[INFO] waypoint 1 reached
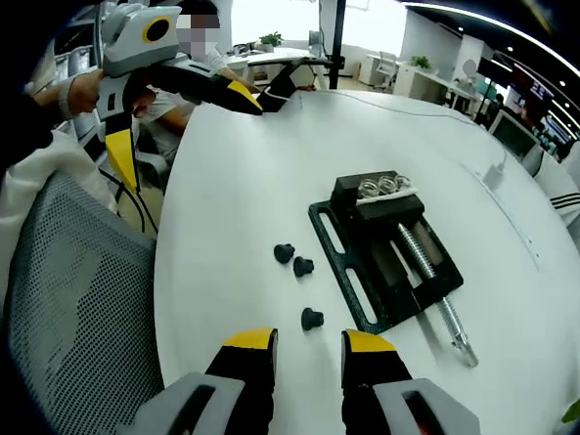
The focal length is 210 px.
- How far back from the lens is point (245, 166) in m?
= 0.294
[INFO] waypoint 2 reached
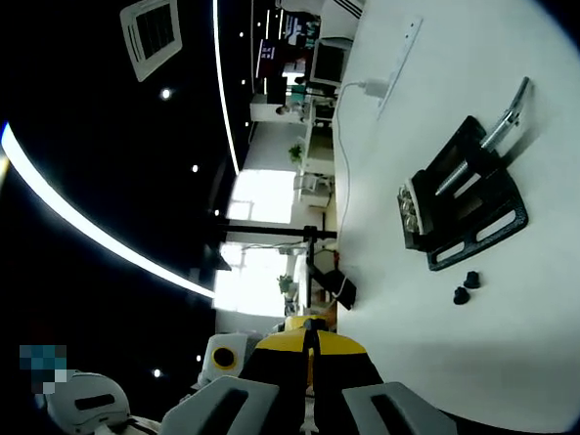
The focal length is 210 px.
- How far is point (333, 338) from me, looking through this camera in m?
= 0.091
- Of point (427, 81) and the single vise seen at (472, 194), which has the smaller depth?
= single vise seen at (472, 194)
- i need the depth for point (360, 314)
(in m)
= 0.447
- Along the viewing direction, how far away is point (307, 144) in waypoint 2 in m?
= 3.499
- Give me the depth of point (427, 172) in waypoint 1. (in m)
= 0.299
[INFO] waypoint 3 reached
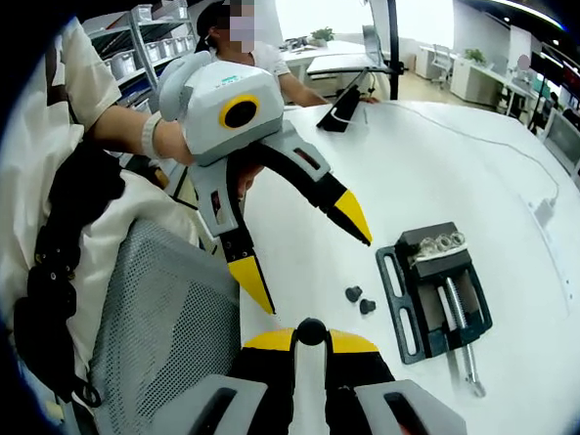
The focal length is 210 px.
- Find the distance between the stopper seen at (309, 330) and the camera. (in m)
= 0.114
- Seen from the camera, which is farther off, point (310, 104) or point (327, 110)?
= point (310, 104)
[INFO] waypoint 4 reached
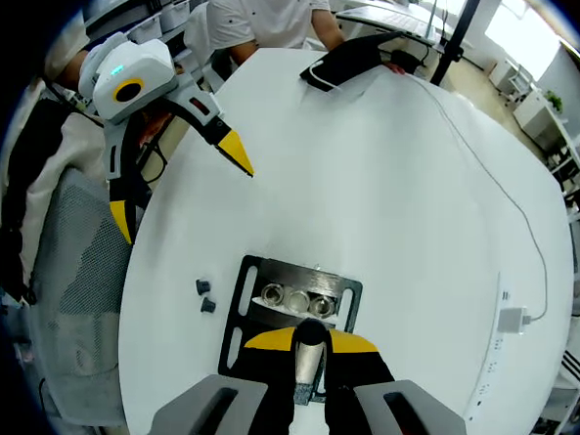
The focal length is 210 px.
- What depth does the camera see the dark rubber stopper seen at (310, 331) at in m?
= 0.111
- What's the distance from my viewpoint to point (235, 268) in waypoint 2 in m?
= 4.341
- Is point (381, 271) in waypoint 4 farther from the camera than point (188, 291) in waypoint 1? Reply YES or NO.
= YES.
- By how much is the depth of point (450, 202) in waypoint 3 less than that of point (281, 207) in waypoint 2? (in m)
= 4.500
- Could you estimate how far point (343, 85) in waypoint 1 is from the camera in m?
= 3.249
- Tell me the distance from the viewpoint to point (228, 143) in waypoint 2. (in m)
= 4.171
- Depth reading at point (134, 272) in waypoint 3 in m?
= 0.169
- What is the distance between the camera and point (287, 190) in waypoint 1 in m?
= 0.259
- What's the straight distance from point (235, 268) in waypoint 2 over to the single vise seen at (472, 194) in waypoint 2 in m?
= 4.565
